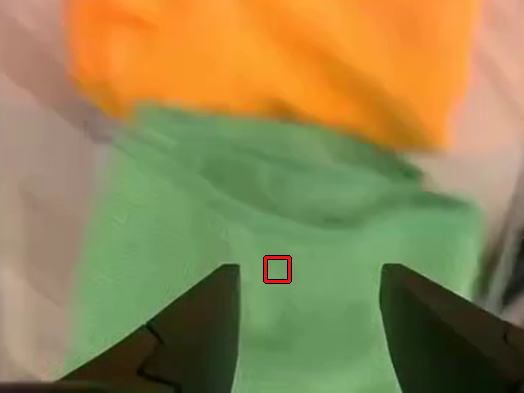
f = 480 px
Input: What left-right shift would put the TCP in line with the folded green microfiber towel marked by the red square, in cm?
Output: left: 0.9
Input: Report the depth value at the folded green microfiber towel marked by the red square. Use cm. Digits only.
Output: 23.8
